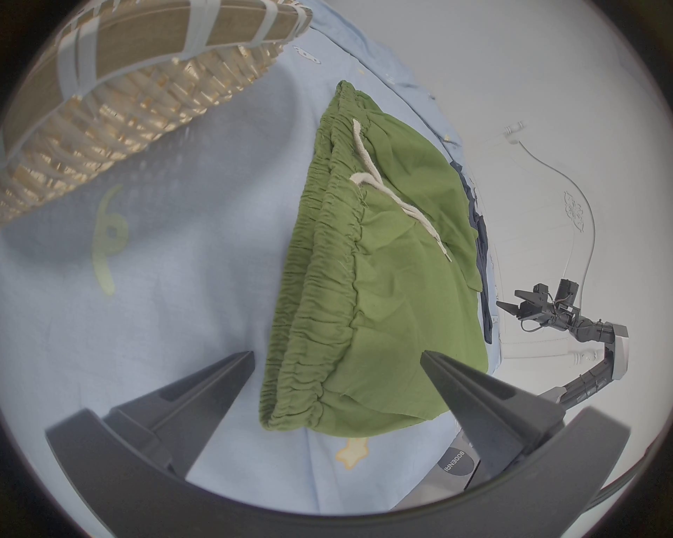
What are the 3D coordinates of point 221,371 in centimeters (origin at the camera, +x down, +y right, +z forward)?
(4.2, -4.7, 6.0)

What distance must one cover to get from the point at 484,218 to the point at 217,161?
1.250 m

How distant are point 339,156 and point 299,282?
0.092 metres

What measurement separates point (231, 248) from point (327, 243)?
52 mm

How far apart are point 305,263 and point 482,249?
31.43 inches

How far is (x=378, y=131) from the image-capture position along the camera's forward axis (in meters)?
0.138

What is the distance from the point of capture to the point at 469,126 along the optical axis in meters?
0.963

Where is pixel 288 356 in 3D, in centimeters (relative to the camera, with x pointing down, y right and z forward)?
(4.1, -2.3, 7.8)

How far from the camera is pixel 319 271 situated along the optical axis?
9.4 cm

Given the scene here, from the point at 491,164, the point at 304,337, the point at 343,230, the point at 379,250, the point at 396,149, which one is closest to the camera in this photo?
the point at 304,337

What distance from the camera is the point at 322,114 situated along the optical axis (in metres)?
0.154

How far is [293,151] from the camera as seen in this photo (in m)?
0.123

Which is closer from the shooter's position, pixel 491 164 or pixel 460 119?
pixel 491 164

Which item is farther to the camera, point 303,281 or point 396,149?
point 396,149

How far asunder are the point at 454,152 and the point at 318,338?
953 mm

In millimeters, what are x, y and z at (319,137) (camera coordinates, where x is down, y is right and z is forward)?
(-103, -14, 123)

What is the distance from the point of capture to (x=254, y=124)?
10.5 centimetres

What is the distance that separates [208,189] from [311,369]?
4.35 inches

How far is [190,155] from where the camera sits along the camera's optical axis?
0.076m

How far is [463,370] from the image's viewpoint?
0.206 feet

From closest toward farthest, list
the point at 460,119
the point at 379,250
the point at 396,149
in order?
the point at 379,250, the point at 396,149, the point at 460,119

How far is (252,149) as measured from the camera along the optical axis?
10.2cm

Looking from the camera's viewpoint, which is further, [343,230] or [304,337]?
[343,230]
